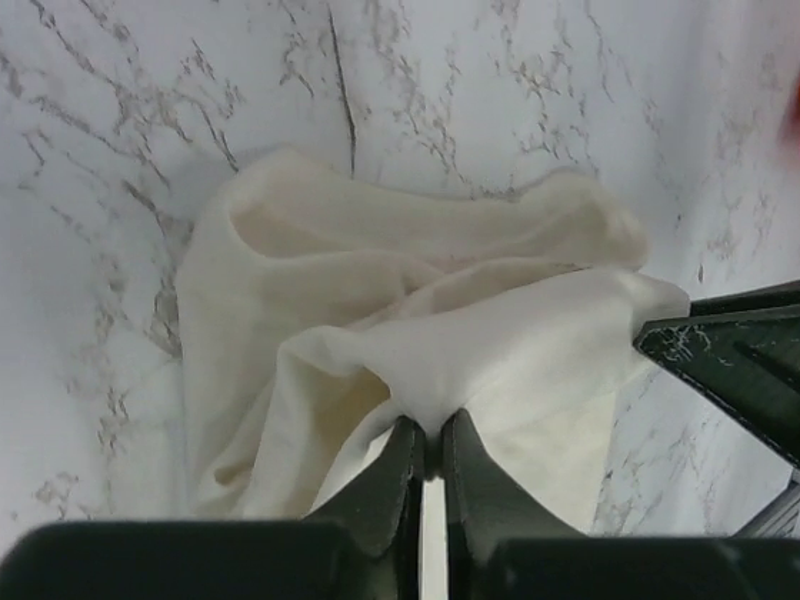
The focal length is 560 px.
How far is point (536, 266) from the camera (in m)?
0.242
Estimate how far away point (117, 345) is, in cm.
17.3
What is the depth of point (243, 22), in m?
0.160
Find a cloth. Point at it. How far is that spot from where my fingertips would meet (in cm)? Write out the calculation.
Where the fingertips would meet: at (434, 415), depth ≈ 14.9 cm
Cloth: at (345, 306), depth ≈ 20.4 cm
Forward = object depth − fingertip depth = 20.4 − 14.9 = 5.5 cm
Right of the fingertips ≈ -3.3 cm
Down from the fingertips ≈ -3.3 cm
Total distance = √(forward² + right² + down²) = √(5.5² + (-3.3)² + (-3.3)²) = 7.2 cm
